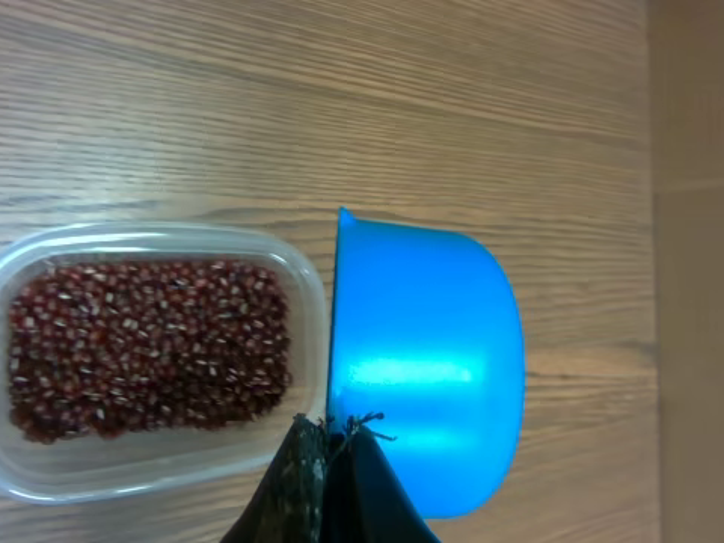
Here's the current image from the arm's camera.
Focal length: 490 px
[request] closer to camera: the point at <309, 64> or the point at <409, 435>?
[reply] The point at <409, 435>.
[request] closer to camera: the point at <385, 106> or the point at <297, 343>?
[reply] The point at <297, 343>.
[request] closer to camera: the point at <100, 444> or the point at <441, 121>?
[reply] The point at <100, 444>.
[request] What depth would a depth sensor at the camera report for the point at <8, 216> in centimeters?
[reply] 24.7 centimetres.
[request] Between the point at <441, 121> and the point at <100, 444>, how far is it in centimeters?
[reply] 32.6 centimetres.
